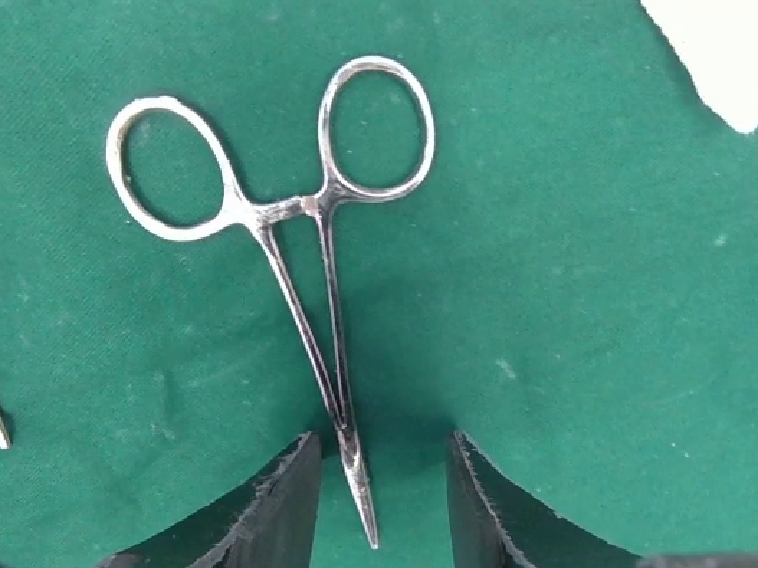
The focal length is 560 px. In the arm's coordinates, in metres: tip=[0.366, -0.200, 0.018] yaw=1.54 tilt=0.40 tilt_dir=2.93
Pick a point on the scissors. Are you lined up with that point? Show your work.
Scissors: at (240, 212)
Where the gripper would land: (383, 435)
Gap right in the picture: about -0.030 m
Gap up in the picture: about 0.060 m
Picture right, in the arm's axes = (cos(yaw), sin(yaw)) = (cos(1.54), sin(1.54)) = (0.031, 1.000)
Picture up, in the arm's axes = (-sin(yaw), cos(yaw)) = (-1.000, 0.031)
Move = gap right * picture right + gap up * picture up = -0.030 * (0.031, 1.000) + 0.060 * (-1.000, 0.031) = (-0.061, -0.028) m
Goal = tip + move = (0.366, -0.200) + (-0.061, -0.028) = (0.305, -0.228) m
Length of the move = sqrt((-0.061)^2 + (-0.028)^2) = 0.067 m
Lined up (within 0.02 m)? 0.067 >= 0.02, so no
